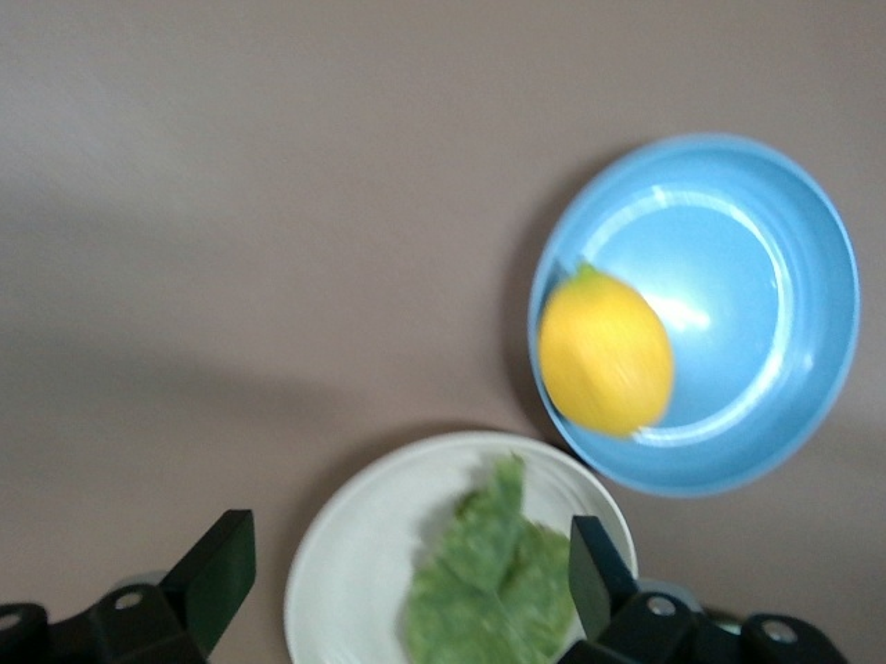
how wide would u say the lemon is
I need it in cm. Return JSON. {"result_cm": 6.8}
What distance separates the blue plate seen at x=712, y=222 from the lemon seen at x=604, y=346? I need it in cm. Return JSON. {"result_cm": 12.1}
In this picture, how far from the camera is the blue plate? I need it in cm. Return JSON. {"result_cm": 30.1}
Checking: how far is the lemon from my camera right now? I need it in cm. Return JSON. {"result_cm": 24.1}
